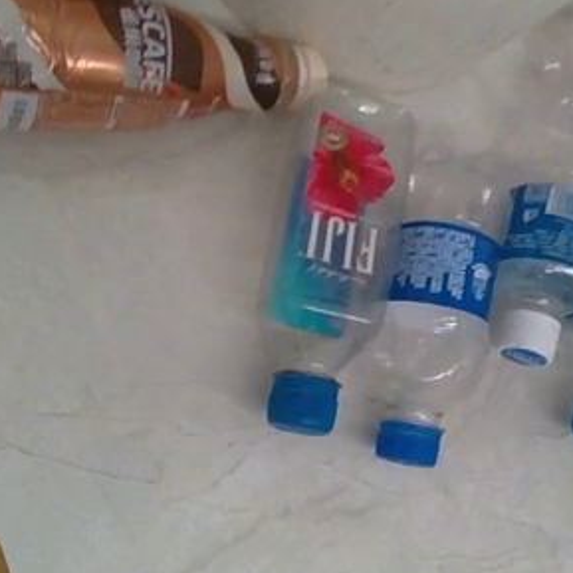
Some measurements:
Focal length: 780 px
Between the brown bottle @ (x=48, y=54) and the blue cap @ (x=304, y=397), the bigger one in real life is the brown bottle.
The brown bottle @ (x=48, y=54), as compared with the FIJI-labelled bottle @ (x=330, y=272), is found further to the left in the image.
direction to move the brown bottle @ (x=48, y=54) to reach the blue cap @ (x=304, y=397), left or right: right
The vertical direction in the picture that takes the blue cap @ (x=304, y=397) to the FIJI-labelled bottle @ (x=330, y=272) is up.
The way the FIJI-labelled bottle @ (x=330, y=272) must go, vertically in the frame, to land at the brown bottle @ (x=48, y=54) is up.
